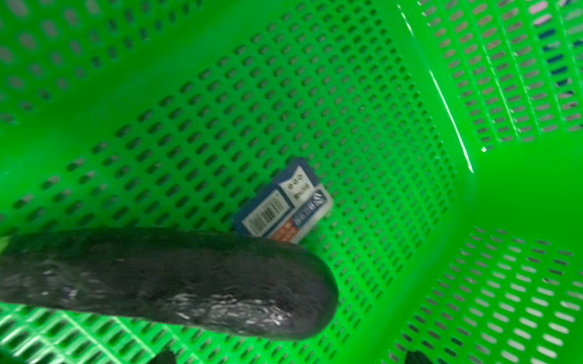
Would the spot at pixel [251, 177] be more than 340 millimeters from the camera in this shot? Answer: Nope
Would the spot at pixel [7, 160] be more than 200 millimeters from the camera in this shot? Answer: Nope
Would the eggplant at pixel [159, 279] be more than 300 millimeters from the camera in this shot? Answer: Nope
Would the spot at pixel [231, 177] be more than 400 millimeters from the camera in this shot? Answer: Nope
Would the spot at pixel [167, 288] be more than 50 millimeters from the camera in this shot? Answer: Yep
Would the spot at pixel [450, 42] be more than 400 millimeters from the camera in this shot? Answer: Nope
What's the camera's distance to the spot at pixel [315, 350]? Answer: 177 millimeters or so.
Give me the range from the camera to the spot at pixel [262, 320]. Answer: Looks like 120 millimeters.
